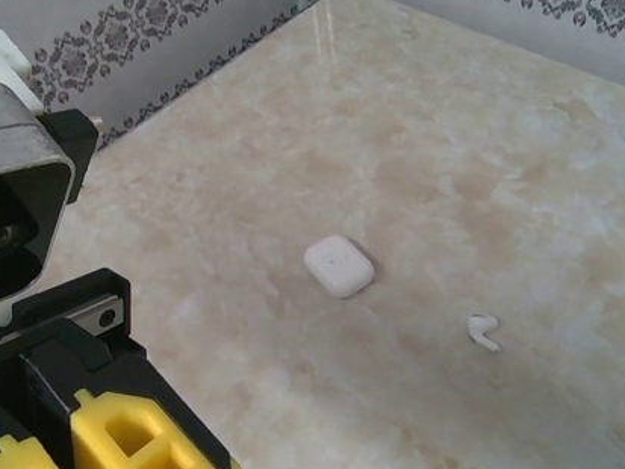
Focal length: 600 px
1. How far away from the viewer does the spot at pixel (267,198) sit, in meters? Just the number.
0.597
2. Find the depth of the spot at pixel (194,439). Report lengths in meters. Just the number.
0.136
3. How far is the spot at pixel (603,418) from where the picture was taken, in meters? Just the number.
0.424
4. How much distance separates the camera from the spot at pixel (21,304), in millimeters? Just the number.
154
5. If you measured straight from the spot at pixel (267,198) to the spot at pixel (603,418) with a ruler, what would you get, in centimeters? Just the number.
34.5
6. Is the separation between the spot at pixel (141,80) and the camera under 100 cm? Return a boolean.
true
